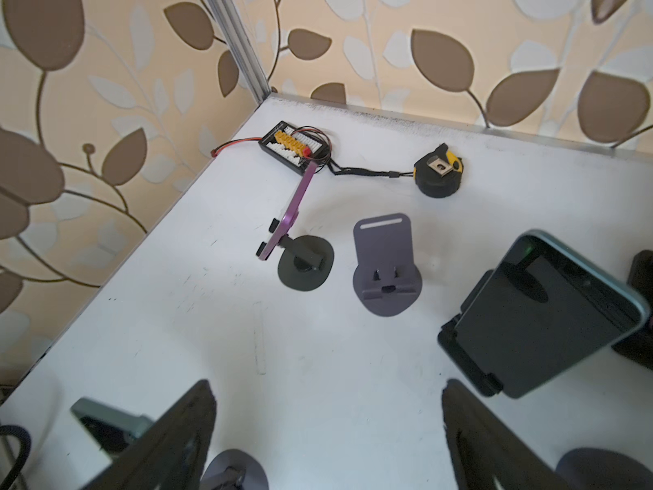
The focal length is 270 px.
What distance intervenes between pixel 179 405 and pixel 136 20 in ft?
1.994

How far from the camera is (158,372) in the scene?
383 millimetres

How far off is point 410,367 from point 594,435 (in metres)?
0.158

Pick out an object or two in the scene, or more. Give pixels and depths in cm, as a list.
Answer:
- black stand (452,343): 29.5 cm

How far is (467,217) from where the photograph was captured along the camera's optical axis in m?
0.368

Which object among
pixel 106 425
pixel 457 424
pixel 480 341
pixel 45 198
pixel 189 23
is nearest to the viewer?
pixel 457 424

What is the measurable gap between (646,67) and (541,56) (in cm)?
10.4

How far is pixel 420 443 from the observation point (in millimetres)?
273

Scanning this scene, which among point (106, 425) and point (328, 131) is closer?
point (106, 425)

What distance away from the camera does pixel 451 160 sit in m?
0.380

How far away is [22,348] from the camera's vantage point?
48.3cm

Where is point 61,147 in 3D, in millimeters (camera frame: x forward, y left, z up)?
(432, 417, 144)

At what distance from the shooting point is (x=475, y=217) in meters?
0.367

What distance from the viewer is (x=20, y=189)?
411 mm

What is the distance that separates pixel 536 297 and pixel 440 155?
0.253 m

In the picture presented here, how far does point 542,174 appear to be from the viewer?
14.50 inches

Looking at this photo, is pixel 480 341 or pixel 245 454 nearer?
pixel 480 341

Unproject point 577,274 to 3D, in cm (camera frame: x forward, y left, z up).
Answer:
(16.1, -14.8, -1.6)
